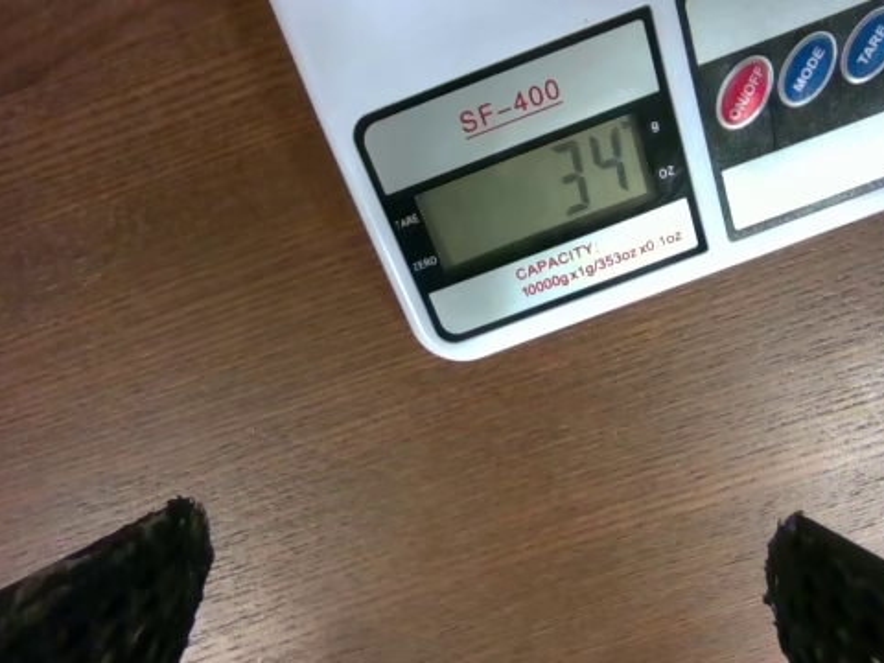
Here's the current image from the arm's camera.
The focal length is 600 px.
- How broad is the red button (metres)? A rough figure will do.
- 0.01 m
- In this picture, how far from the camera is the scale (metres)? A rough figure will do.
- 0.14 m
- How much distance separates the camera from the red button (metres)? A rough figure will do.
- 0.13 m
